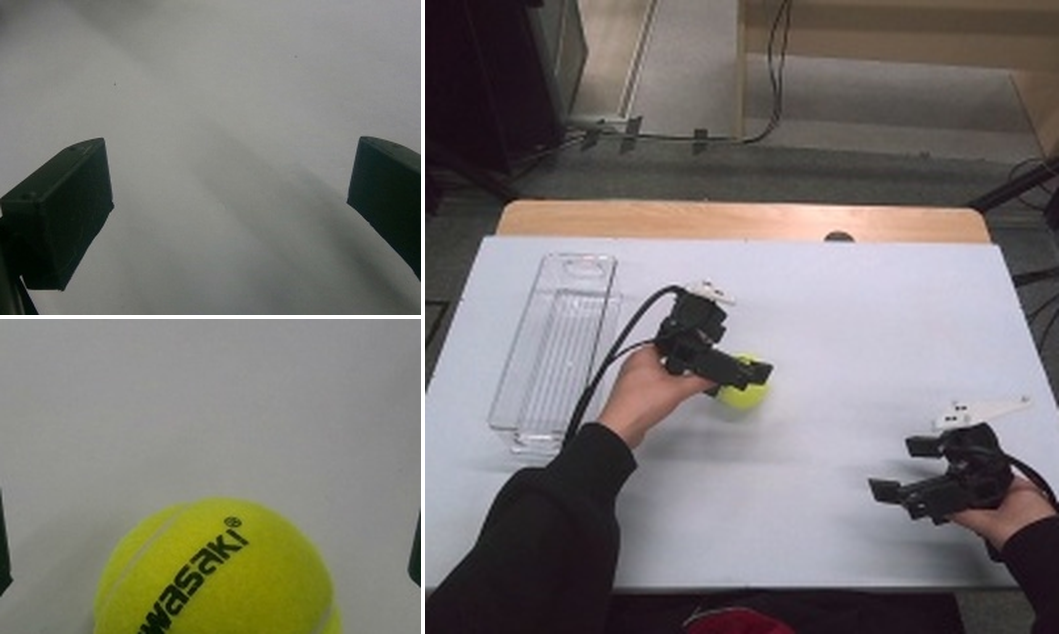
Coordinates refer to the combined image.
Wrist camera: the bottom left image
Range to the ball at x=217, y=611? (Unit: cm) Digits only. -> 8.7
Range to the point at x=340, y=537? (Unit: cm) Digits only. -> 18.7
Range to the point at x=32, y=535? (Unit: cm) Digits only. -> 14.3
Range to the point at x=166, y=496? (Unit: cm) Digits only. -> 16.8
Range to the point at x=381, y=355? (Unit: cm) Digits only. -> 25.3
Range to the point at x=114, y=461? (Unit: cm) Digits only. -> 16.7
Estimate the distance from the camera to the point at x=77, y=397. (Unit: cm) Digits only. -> 17.4
